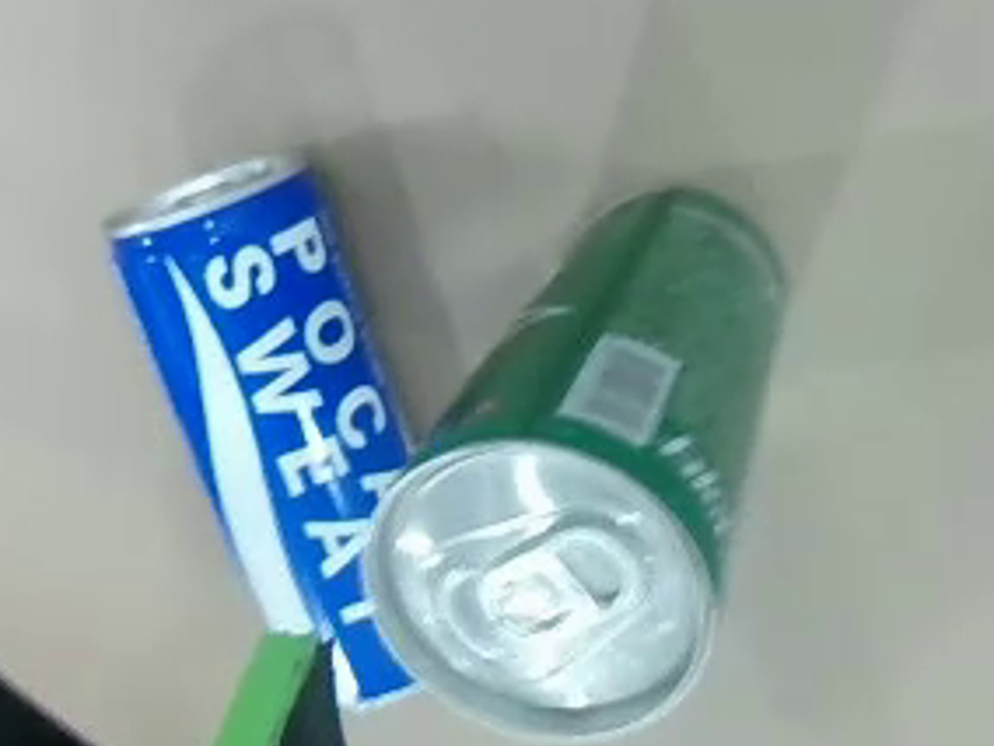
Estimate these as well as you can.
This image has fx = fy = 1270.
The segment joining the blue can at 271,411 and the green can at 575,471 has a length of 5 inches.
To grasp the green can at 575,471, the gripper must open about 2 inches.
